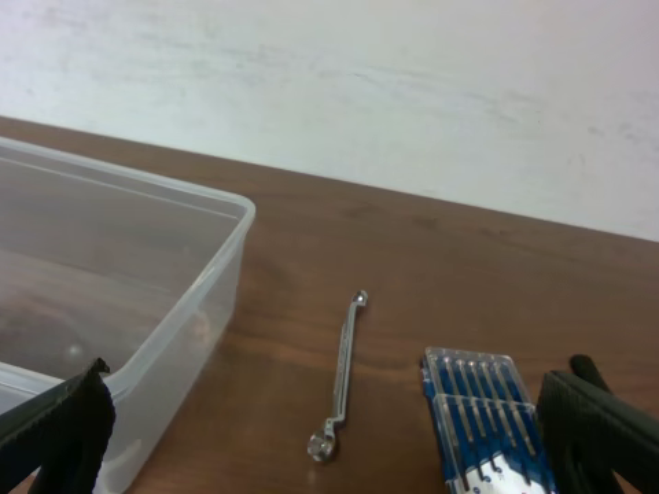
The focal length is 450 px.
How far across, left or right, is the container at (63, 254) from the jaws?
Left 22.2 cm.
how much further forward from the fingertips to the container at (63, 254)
Around 27.0 cm.
